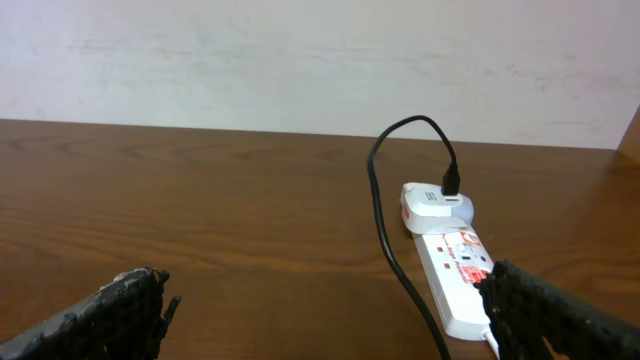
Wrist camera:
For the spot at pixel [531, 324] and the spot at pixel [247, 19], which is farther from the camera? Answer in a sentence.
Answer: Checking the spot at pixel [531, 324] against the spot at pixel [247, 19], the farther from the camera turns out to be the spot at pixel [247, 19].
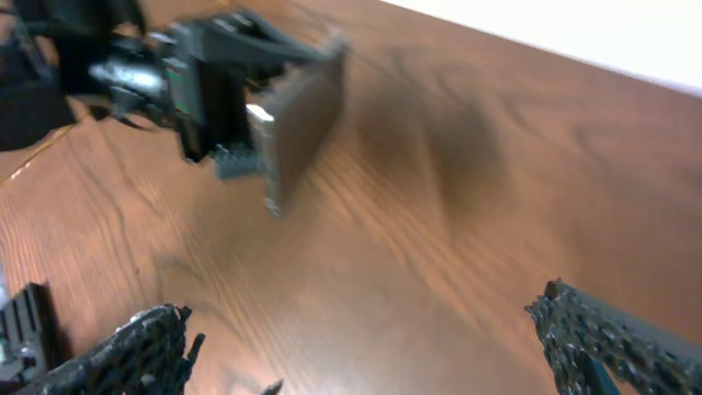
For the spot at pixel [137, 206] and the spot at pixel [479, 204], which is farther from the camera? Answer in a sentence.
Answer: Checking the spot at pixel [137, 206] against the spot at pixel [479, 204], the farther from the camera turns out to be the spot at pixel [137, 206].
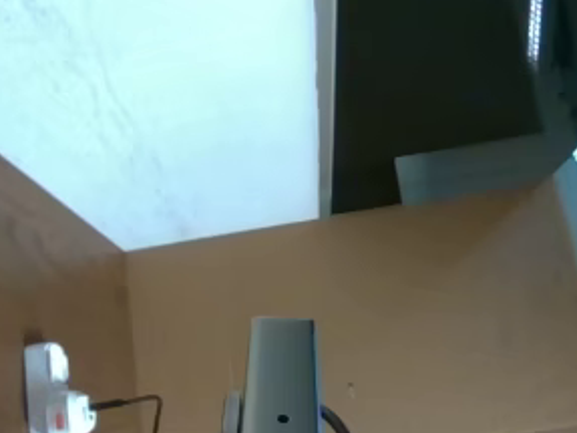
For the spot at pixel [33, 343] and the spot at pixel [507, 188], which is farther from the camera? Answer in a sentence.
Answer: Checking the spot at pixel [33, 343] against the spot at pixel [507, 188], the farther from the camera turns out to be the spot at pixel [507, 188].
